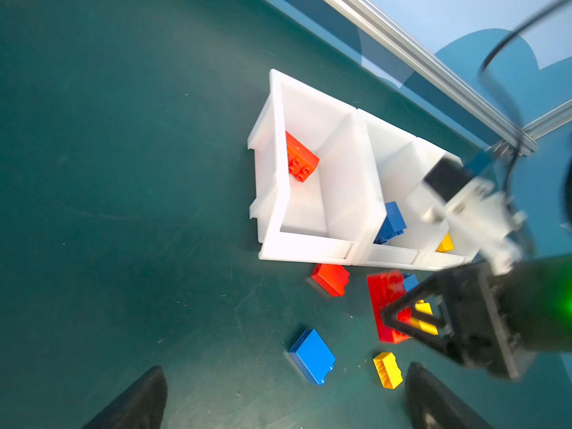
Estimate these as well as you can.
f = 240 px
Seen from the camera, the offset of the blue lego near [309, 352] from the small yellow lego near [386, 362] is 93 mm left, 31 mm up and 41 mm back.
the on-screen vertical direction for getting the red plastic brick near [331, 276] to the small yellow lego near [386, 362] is down
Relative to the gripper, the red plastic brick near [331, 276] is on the right.
